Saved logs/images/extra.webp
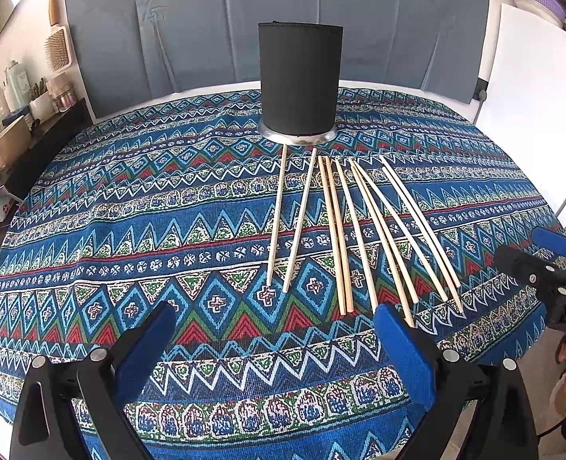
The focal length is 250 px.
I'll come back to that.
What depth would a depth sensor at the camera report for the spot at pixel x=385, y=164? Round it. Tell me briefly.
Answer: Somewhere near 29 centimetres.
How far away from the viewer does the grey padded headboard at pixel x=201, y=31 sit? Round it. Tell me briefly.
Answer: Maybe 38 centimetres.
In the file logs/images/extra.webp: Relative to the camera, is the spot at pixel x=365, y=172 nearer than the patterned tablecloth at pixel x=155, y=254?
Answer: No.
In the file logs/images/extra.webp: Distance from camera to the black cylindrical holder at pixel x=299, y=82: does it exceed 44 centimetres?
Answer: No.
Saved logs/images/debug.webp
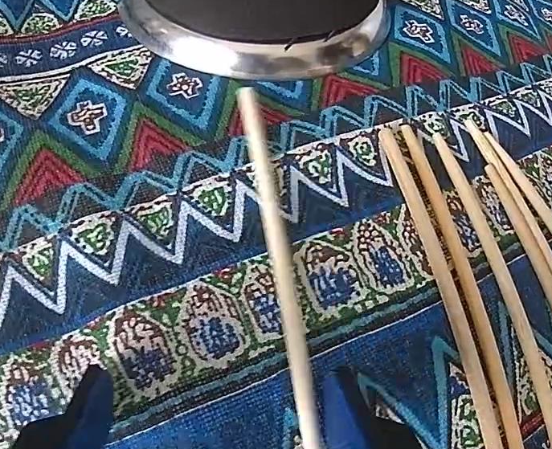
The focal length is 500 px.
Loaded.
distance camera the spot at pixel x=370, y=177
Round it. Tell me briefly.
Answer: 16 centimetres from the camera.
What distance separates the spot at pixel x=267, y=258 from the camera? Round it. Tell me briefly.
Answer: Approximately 14 centimetres.
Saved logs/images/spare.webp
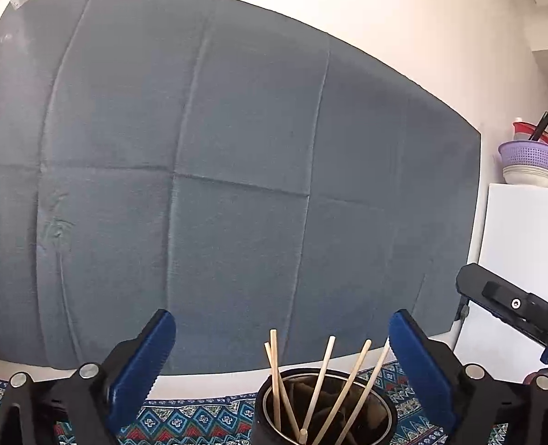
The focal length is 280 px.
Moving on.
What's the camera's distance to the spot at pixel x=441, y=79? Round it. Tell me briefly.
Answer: Looks like 56 centimetres.
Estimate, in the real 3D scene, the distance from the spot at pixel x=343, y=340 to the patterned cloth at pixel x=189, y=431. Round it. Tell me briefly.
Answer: roughly 35 centimetres
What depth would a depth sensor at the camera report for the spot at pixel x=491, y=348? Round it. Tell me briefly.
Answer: It's 61 centimetres away.
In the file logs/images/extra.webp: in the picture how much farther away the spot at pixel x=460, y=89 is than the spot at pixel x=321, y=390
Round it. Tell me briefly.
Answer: I'd say 42 centimetres.
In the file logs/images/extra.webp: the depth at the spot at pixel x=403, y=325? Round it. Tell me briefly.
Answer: I'd estimate 9 centimetres.
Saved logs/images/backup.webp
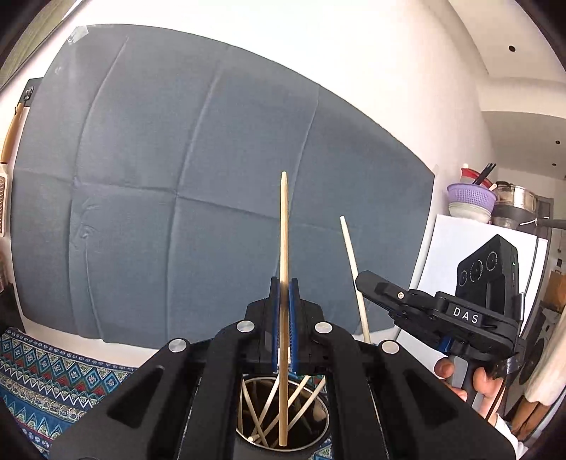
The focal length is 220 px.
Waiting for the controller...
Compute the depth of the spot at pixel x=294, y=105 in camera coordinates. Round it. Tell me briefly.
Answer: Maybe 37 centimetres.
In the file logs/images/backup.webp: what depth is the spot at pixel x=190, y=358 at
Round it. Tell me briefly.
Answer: Approximately 6 centimetres.
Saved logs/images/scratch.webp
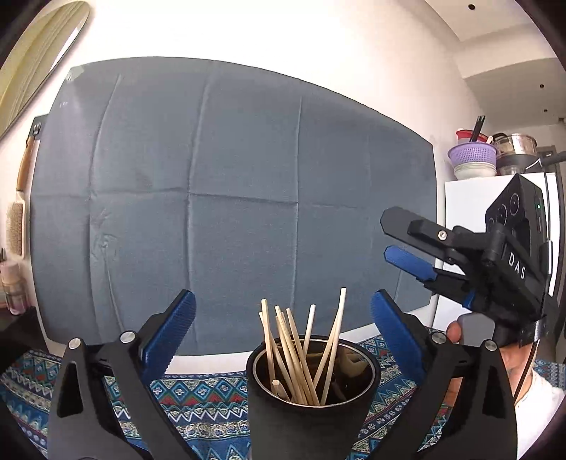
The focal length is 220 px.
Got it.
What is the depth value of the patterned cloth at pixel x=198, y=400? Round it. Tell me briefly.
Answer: Roughly 24 centimetres from the viewpoint.
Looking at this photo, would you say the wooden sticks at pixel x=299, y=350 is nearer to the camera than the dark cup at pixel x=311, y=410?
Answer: No.
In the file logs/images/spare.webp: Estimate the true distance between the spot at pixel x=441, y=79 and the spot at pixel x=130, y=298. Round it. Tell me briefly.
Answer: approx 81 centimetres
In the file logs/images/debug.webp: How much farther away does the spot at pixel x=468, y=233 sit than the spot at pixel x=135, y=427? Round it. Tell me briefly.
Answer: Around 4 centimetres, I think.
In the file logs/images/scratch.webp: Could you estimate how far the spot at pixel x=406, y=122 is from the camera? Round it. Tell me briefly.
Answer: It's 58 centimetres away.
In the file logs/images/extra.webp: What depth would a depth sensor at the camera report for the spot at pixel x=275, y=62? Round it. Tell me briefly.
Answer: 24 centimetres or so.
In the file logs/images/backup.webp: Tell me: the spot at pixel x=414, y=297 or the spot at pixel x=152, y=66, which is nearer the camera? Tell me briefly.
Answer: The spot at pixel x=414, y=297 sits closer.
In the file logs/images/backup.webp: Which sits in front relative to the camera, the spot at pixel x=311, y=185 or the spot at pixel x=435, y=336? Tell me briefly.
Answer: The spot at pixel x=435, y=336, by the look of it.
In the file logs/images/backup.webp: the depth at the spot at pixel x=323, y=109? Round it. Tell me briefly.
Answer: 40 centimetres, roughly.
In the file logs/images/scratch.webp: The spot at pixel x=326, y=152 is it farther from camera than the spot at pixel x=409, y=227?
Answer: Yes.
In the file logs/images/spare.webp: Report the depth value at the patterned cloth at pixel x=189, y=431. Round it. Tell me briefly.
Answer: 27 centimetres, roughly.
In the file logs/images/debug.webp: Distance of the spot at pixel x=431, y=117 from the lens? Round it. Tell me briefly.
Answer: 18 centimetres or so.
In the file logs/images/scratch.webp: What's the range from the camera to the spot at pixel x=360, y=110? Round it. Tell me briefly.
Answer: 49 centimetres, roughly.
